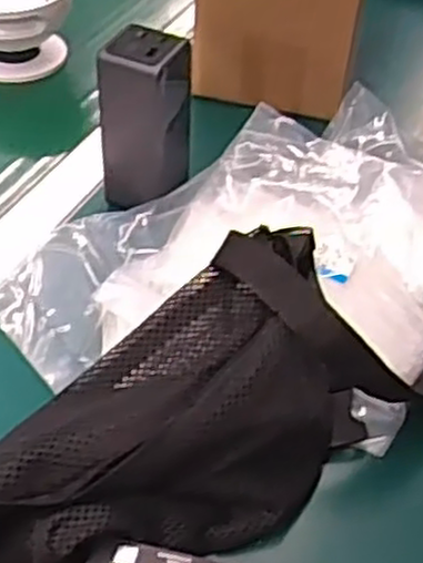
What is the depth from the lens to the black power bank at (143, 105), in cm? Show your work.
Edge pixels: (134, 24), (134, 206)
Actual size across the view ~ 13.0 cm
Apparent size = 206 - 24 = 182 px
Focal length ~ 850 px
Depth = focal length * actual size / apparent size = 850 * 13.0 / 182 = 60.7 cm
